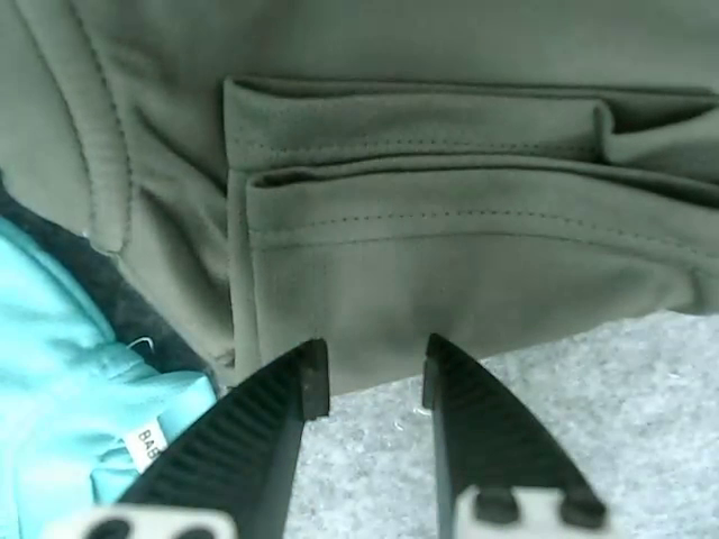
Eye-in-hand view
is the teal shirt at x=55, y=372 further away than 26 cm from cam no
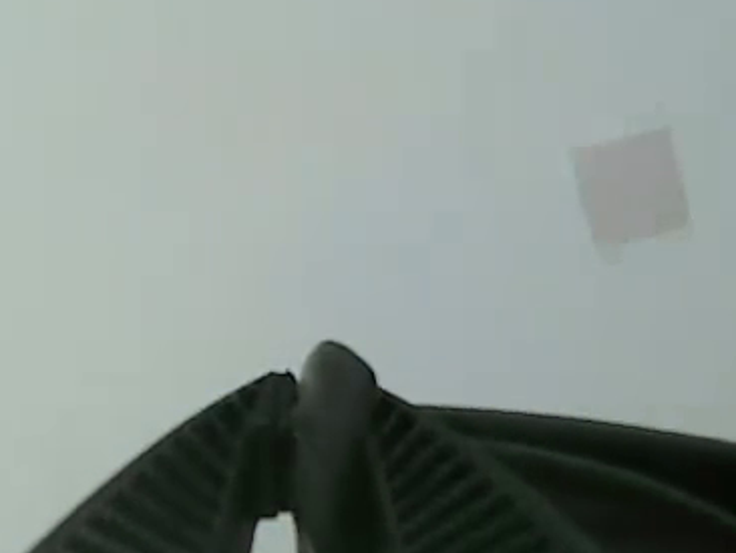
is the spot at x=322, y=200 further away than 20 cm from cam yes
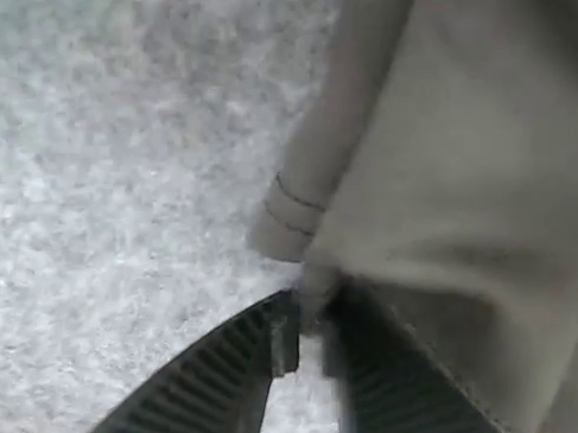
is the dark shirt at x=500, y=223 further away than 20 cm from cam no
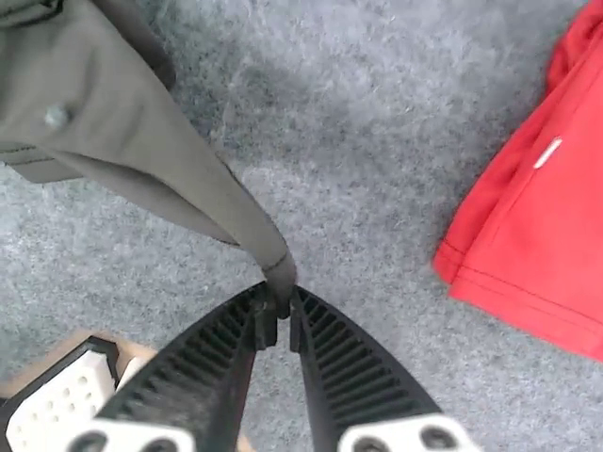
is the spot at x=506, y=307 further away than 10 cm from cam yes
